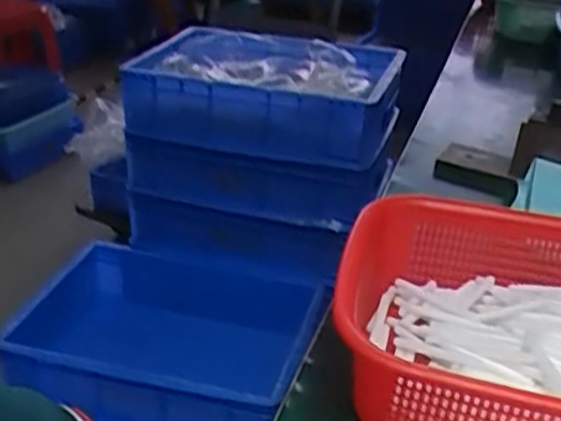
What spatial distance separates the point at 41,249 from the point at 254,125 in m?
1.13

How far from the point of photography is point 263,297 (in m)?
1.21

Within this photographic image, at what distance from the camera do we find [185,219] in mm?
1203

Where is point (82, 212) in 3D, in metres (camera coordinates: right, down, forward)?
(-0.520, 0.005, 1.930)

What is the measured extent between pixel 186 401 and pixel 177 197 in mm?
358

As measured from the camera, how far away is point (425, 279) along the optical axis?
558 mm

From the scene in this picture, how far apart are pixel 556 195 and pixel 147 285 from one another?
2.376 ft

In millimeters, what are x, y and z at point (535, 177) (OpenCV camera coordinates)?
(241, -31, 716)

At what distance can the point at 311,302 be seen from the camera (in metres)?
1.17

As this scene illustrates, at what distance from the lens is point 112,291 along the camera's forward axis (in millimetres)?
1235

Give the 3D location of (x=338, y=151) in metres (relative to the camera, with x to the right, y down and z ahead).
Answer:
(0.083, -0.084, 1.064)

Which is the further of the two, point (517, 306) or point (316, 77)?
point (316, 77)

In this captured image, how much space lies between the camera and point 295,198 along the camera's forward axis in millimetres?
1138

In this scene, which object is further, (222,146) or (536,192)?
(222,146)

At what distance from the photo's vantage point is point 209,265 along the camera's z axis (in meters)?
1.23

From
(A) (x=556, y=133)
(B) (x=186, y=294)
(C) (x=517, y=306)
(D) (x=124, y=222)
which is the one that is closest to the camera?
(C) (x=517, y=306)

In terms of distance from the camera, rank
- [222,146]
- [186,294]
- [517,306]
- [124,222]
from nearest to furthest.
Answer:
[517,306] < [222,146] < [186,294] < [124,222]

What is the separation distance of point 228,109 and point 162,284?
0.32 meters

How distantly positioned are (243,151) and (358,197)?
0.603 ft

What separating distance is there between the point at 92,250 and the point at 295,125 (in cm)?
41.2

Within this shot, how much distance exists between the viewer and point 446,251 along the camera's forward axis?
54.3cm

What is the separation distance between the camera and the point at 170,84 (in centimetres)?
111.8
